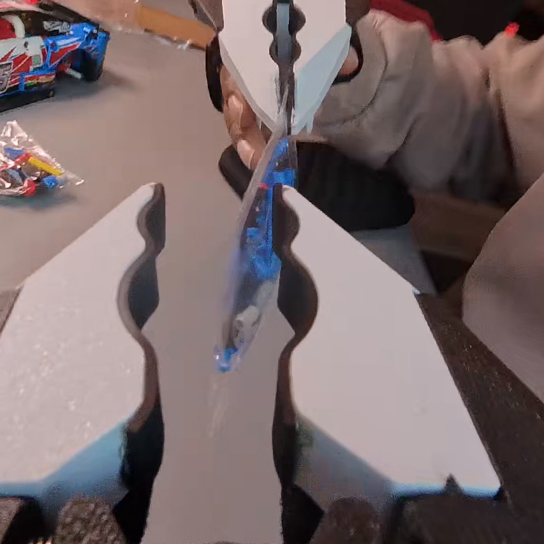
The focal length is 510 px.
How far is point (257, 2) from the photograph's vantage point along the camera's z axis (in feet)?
0.79

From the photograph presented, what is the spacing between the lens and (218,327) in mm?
308

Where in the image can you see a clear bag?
(255, 262)

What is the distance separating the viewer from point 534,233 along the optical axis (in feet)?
1.13

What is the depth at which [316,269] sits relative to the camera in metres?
0.10

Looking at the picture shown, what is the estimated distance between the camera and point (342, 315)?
92mm

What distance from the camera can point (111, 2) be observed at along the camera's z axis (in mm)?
545

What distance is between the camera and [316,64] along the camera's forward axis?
8.40 inches

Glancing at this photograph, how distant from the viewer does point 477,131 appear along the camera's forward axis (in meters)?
0.46

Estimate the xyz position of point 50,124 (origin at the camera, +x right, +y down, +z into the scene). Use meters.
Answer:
(-0.192, -0.128, 0.414)
